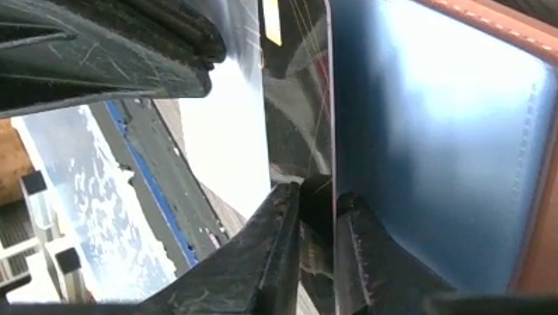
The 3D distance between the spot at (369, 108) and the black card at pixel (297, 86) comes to 1.8 centimeters.
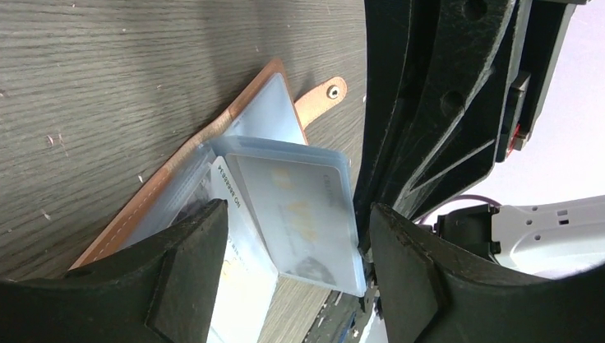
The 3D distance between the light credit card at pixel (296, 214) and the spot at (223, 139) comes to 4.8 centimeters.
